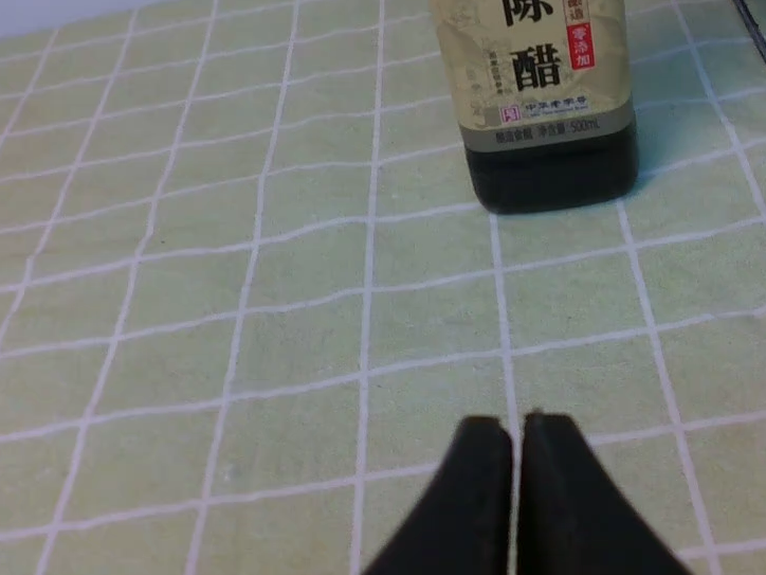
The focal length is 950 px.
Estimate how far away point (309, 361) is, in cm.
33.0
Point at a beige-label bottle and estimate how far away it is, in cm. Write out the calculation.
Location: (526, 33)
Endpoints: (436, 35), (624, 18)
Size in pixels = √((624 - 436)² + (35 - 18)²) = 189 px
Physical size ≈ 6.5 cm
Depth = focal length × physical size / size in pixels = 950 × 6.5 / 189 = 32.7 cm
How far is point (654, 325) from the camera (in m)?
0.32
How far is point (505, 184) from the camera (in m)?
0.37
